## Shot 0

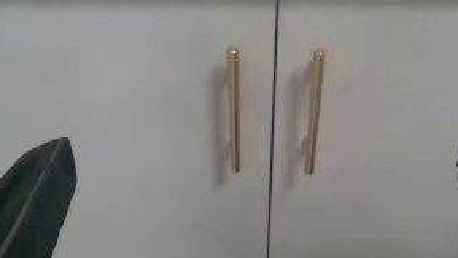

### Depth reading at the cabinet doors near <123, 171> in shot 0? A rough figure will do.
612 millimeters

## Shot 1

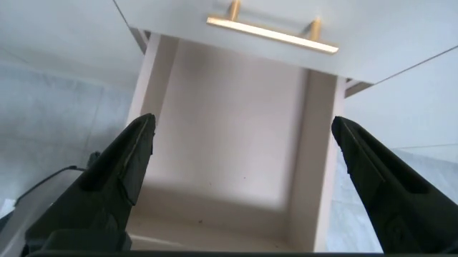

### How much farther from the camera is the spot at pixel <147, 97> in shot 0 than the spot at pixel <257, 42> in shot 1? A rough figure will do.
205 millimeters

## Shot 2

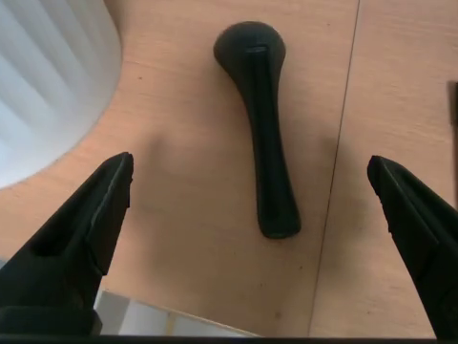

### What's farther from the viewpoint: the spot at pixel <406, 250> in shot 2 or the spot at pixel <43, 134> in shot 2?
The spot at pixel <43, 134> in shot 2

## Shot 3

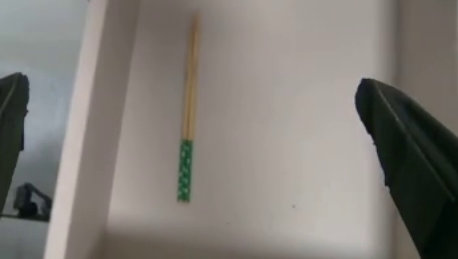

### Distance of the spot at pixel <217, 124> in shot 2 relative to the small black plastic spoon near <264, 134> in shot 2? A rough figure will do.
38 millimeters

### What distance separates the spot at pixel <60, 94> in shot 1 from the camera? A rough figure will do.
873 millimeters

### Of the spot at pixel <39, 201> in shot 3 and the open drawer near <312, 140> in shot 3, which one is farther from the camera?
The spot at pixel <39, 201> in shot 3

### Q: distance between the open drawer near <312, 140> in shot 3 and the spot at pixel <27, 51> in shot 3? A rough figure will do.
458 millimeters

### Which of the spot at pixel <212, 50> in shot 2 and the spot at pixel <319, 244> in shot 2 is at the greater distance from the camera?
The spot at pixel <212, 50> in shot 2

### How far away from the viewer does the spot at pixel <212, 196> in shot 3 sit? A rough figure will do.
505 millimeters

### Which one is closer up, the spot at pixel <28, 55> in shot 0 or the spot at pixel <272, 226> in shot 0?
The spot at pixel <28, 55> in shot 0

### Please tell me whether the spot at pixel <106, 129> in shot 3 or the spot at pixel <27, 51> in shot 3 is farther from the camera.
The spot at pixel <27, 51> in shot 3

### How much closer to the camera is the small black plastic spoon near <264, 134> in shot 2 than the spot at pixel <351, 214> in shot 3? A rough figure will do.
321 millimeters

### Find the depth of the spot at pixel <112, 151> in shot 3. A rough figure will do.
491 millimeters

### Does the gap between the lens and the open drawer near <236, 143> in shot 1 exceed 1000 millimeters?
No

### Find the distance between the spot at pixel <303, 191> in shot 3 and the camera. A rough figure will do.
507 millimeters

